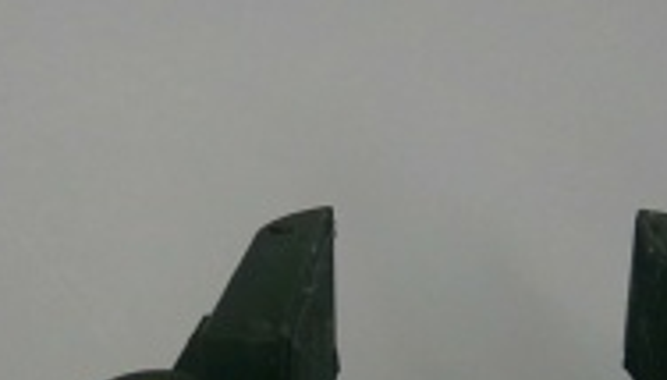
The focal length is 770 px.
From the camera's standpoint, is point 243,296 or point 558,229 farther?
point 558,229

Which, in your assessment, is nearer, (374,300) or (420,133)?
(374,300)

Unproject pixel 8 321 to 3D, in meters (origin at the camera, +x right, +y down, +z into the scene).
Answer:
(-0.085, 0.035, 0.214)

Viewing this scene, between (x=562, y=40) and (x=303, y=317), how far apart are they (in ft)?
0.702

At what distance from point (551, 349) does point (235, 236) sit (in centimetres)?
9.4

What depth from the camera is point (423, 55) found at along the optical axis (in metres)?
0.264

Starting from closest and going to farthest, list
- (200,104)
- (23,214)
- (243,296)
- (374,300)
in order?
1. (243,296)
2. (374,300)
3. (23,214)
4. (200,104)

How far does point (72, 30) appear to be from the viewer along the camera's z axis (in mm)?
278

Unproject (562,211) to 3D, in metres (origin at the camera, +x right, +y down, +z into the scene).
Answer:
(0.069, 0.006, 0.225)

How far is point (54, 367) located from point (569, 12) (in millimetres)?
204

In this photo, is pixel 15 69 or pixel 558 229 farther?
pixel 15 69

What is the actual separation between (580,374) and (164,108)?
5.97 inches

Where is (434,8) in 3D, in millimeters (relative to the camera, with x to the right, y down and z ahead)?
(37, -65, 278)

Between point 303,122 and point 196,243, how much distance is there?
5.3 cm

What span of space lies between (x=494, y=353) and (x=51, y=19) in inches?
7.52

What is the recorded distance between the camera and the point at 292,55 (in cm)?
26.6

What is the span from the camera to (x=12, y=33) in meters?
0.278

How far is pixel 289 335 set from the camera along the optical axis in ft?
0.248

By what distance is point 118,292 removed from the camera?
217mm

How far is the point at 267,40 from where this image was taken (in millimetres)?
271

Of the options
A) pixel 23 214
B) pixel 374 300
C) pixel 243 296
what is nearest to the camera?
pixel 243 296

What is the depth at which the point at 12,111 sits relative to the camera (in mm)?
258

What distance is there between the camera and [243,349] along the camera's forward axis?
0.075 m
